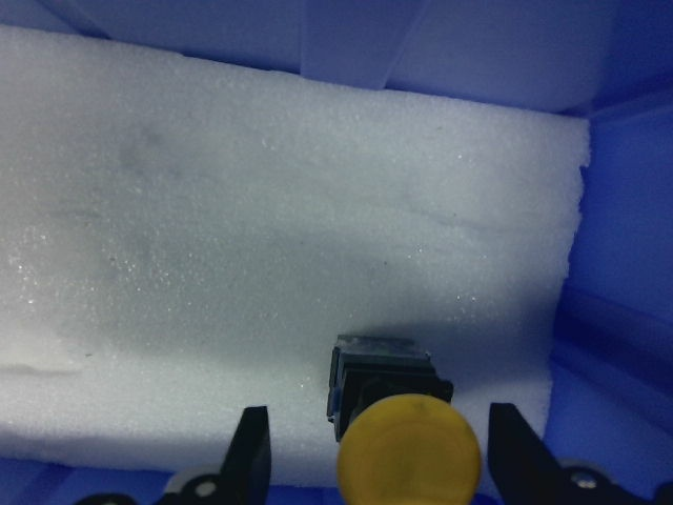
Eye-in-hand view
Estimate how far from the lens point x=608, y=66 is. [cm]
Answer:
14.3 centimeters
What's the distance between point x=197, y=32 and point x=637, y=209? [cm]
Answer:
16.6 centimeters
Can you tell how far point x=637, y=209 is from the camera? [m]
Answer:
0.175 meters
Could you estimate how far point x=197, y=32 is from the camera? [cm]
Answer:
16.2 centimeters
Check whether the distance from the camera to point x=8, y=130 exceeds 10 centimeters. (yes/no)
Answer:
yes
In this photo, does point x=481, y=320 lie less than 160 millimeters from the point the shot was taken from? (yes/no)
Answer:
no
